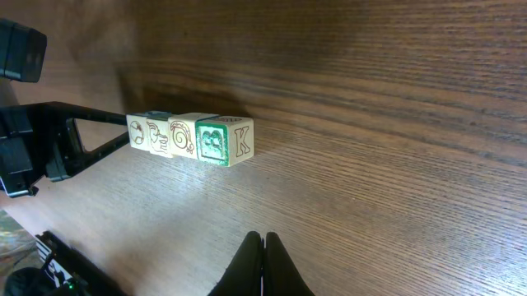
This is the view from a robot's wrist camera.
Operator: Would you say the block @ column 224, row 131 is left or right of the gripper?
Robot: Left.
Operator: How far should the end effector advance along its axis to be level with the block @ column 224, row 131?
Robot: About 9.3 cm.
